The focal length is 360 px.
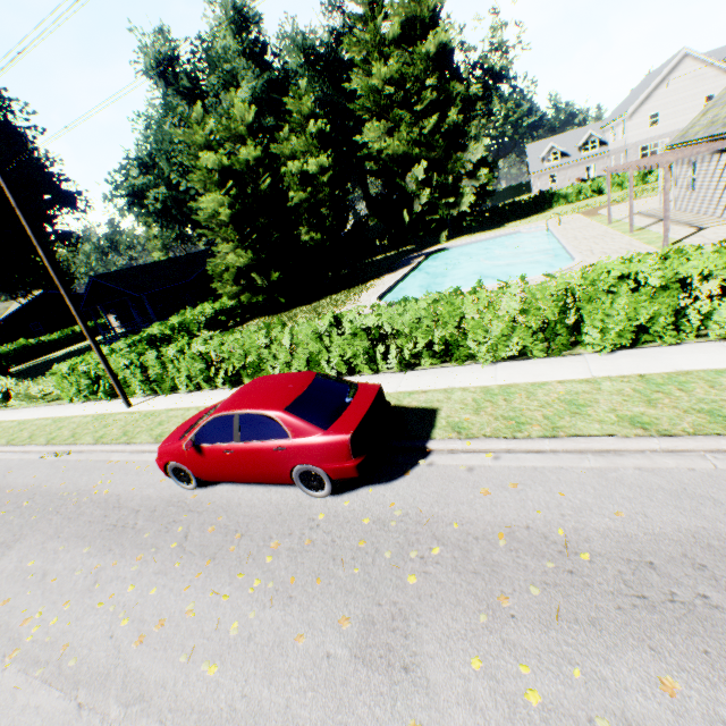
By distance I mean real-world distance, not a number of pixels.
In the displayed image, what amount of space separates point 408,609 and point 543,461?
9.58ft

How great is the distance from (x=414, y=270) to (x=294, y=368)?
2010 cm

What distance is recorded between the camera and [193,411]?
11008 mm

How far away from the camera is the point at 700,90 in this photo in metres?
40.5

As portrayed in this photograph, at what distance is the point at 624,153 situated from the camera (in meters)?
45.8

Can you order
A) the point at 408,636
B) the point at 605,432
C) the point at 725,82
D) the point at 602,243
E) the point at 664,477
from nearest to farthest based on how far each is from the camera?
the point at 408,636
the point at 664,477
the point at 605,432
the point at 602,243
the point at 725,82

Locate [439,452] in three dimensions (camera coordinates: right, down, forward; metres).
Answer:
(1.32, 1.54, 6.26)

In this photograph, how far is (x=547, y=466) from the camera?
5281 millimetres

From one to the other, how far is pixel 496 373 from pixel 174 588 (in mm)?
6990

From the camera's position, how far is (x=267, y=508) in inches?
239

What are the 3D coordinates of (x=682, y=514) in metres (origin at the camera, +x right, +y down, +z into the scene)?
(3.58, 1.70, 4.07)

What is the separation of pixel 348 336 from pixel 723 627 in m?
8.04

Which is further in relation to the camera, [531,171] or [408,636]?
[531,171]

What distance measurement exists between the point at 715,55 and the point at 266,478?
64340mm

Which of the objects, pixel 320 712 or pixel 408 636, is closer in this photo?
pixel 320 712

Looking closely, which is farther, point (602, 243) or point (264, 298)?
point (264, 298)

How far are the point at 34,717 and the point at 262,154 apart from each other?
27.7 m

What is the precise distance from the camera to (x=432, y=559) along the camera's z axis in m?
4.37

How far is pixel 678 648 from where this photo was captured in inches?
118

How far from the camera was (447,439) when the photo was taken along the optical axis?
6.32 metres

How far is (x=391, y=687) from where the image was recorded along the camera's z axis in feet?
10.8

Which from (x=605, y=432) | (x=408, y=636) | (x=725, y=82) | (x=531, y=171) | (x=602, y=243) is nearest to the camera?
(x=408, y=636)

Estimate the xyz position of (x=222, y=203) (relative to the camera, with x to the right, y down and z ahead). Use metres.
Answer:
(-8.33, -9.48, 21.59)
